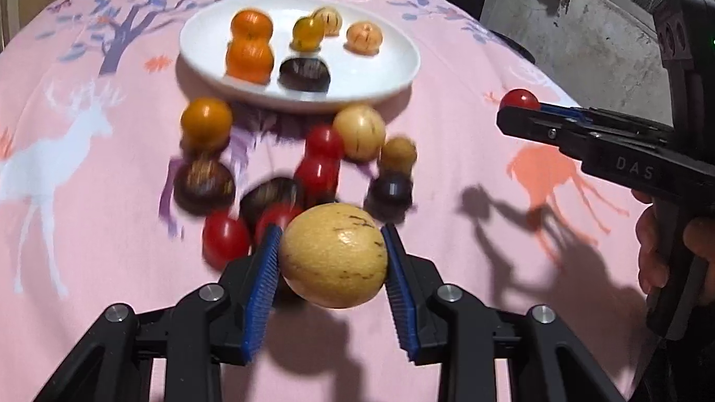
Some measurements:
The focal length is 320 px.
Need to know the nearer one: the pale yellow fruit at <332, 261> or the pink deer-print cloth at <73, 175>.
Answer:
The pale yellow fruit is nearer.
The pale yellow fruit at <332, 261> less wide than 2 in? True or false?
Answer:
true
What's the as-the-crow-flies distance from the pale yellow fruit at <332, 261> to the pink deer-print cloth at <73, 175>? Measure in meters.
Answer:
Roughly 0.217 m in a straight line.
